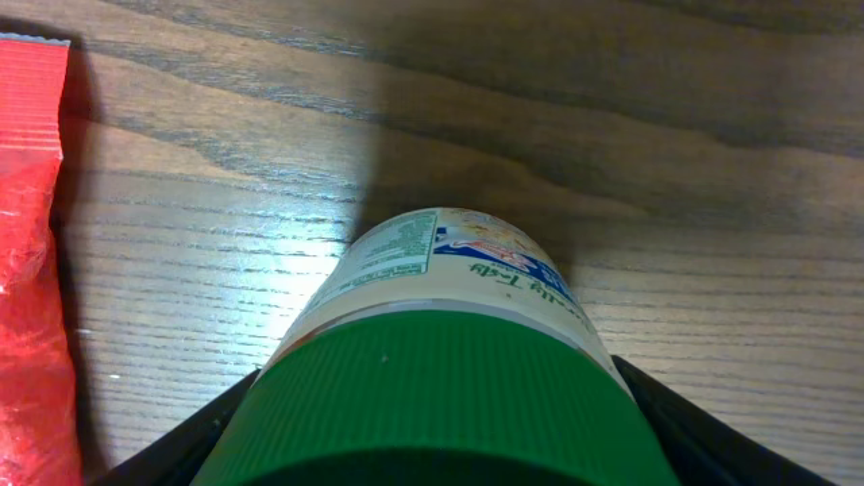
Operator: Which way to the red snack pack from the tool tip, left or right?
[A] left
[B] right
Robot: A
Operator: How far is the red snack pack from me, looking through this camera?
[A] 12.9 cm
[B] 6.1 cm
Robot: A
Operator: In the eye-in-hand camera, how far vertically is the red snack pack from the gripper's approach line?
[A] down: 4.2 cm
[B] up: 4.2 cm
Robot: A
